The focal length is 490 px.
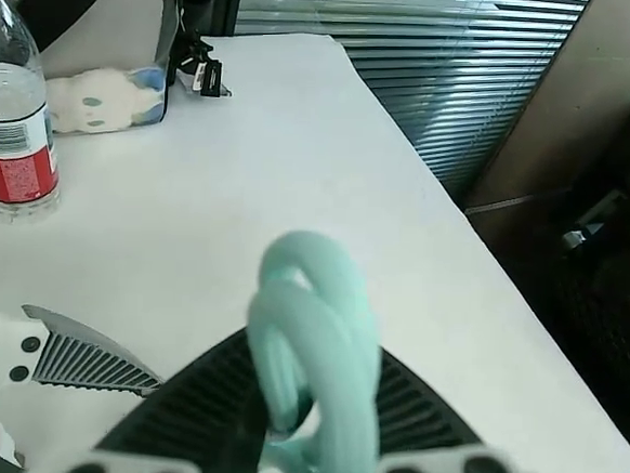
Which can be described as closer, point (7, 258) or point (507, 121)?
point (7, 258)

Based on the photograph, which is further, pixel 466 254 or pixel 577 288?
pixel 577 288

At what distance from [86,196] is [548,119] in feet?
3.55

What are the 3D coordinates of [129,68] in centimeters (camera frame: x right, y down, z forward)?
(-17.6, -15.9, 47.1)

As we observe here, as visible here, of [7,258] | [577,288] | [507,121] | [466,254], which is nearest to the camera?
[7,258]

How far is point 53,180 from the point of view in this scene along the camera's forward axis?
417mm

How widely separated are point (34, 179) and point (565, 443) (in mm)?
519

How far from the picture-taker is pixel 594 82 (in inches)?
43.52

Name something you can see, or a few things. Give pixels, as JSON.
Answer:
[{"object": "water bottle", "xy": [7, 125]}]

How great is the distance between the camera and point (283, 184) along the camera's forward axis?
0.55 m

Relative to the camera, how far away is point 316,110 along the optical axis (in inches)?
25.31

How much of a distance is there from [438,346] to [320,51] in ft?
1.55

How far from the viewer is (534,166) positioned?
130.8 centimetres

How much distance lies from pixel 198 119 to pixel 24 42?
9.76 inches

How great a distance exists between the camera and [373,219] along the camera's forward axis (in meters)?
0.56

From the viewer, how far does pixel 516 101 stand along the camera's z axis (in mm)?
1161

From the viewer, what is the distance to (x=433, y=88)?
1.01 meters

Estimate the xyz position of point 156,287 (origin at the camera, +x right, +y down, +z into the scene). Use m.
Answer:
(-0.138, 0.044, 0.429)
